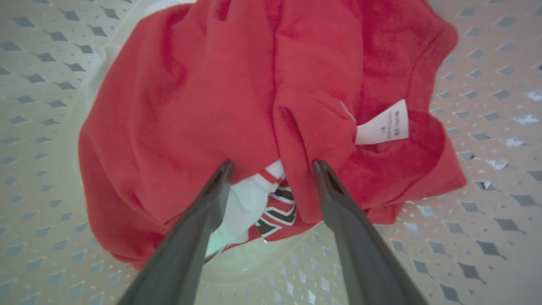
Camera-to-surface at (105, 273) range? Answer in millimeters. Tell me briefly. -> Close to 140 mm.
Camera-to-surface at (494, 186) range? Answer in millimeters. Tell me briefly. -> Close to 99 mm.
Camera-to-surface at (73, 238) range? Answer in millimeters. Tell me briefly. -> Close to 132 mm.
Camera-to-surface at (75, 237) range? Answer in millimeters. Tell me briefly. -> Close to 133 mm.
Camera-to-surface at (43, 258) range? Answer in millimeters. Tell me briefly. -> Close to 114 mm.
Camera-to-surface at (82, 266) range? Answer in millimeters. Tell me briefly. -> Close to 131 mm.
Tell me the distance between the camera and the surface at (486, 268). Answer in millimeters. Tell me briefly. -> That's 87 mm.
